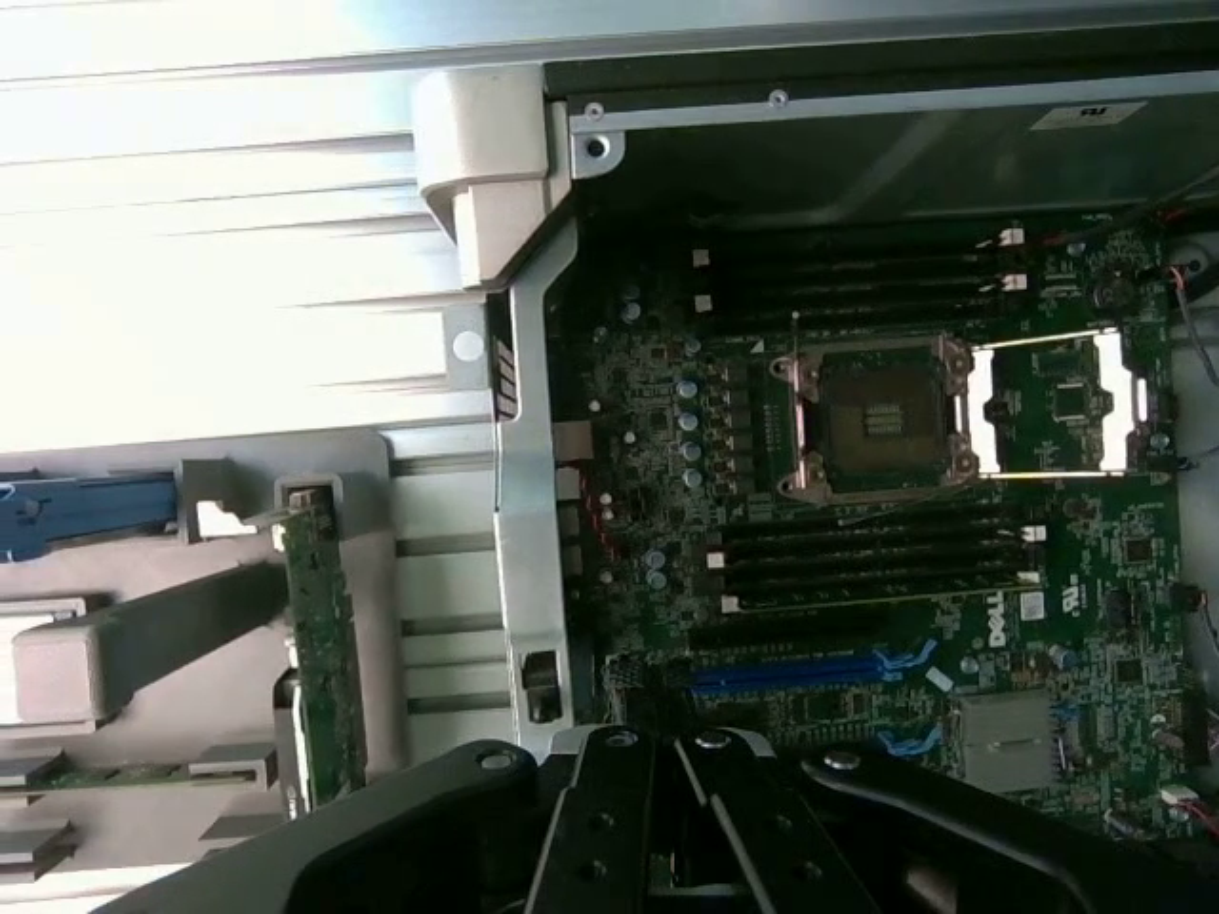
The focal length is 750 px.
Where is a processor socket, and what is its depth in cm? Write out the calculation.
Location: (879, 404)
Opposite edges: (796, 426), (968, 413)
Size in the image = sqrt((968 - 796)**2 + (426 - 413)**2) = 172 px
Actual size ~ 8.2 cm
Distance = focal length * actual size / size in the image = 750 * 8.2 / 172 = 35.8 cm
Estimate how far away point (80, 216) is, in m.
0.368
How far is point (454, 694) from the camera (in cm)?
37.3
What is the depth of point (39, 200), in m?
0.368
